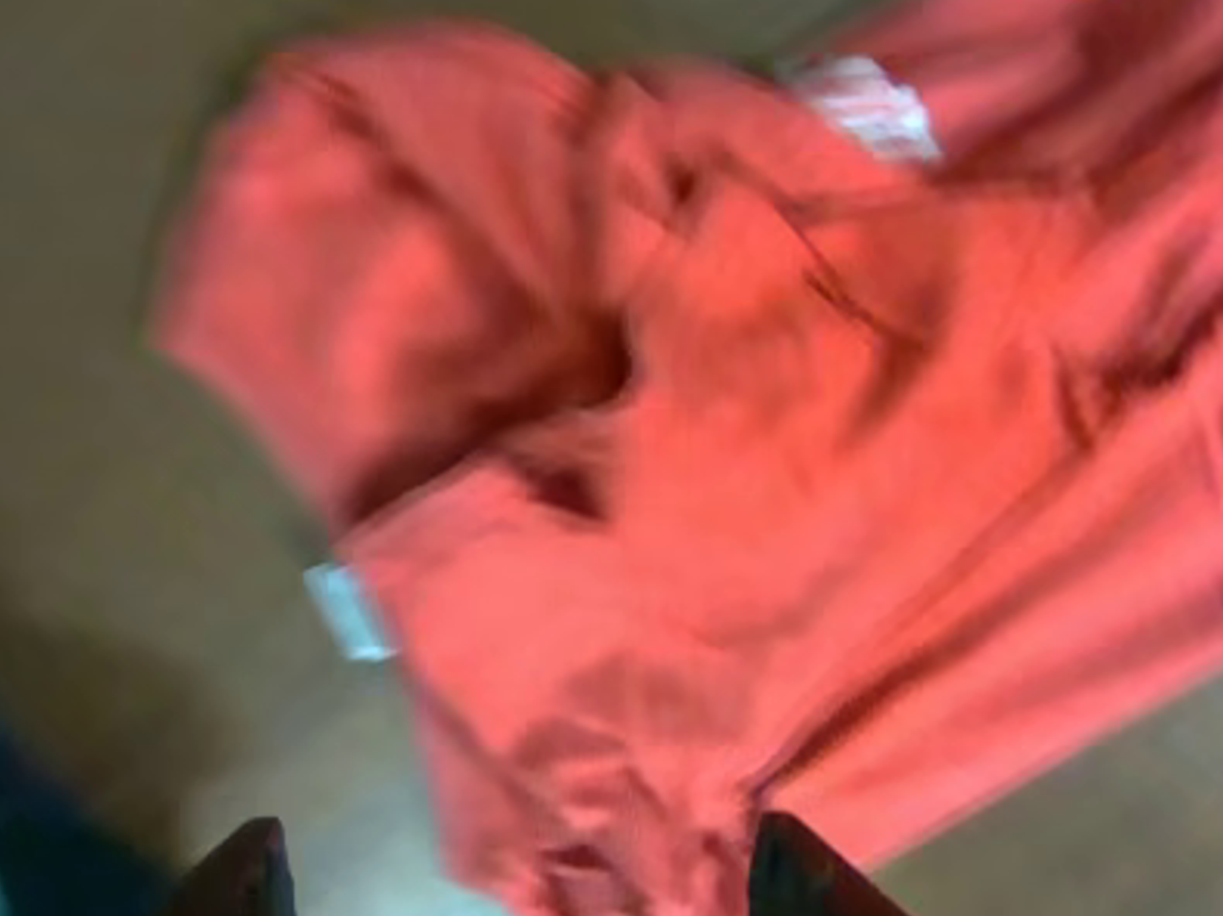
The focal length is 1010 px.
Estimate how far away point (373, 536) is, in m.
0.297
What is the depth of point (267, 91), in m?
0.269
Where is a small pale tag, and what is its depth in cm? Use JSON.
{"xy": [335, 589], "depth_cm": 31.5}
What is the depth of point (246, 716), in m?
0.328
